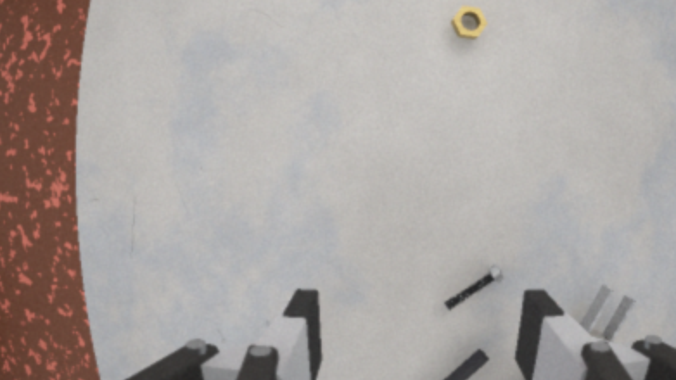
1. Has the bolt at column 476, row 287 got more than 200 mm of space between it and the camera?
No.
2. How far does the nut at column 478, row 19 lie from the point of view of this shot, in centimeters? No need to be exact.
Roughly 12 cm.
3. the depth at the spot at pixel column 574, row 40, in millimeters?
Roughly 119 mm.
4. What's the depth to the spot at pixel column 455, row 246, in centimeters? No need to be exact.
Roughly 13 cm.
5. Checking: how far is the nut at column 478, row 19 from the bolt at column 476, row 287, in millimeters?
Roughly 88 mm.
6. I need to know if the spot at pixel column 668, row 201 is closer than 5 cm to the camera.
No.
